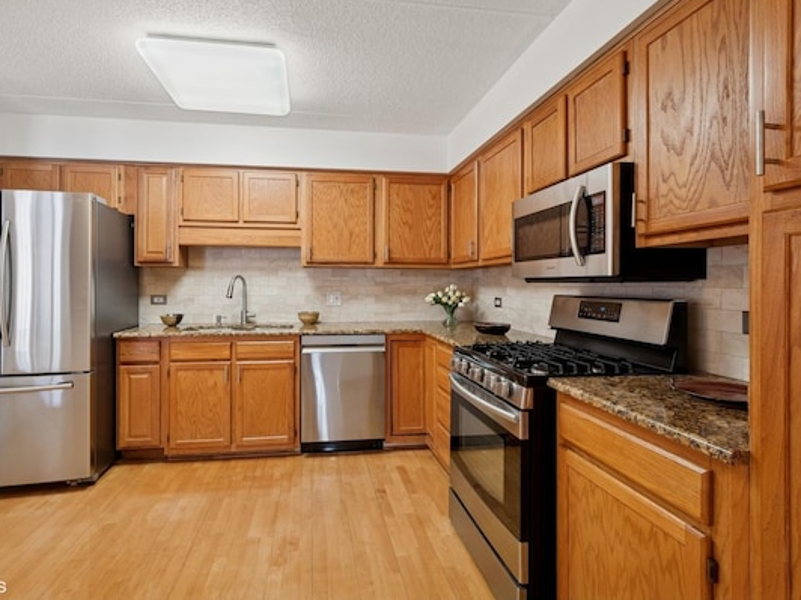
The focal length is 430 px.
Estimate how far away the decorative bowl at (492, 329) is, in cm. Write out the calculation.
Edge pixels: (473, 326), (510, 329)
True span ≈ 24.7 cm
Span in pixels = √((510 - 473)² + (329 - 326)²) = 37 px
Depth = focal length × true span / span in pixels = 430 × 24.7 / 37 = 287.1 cm
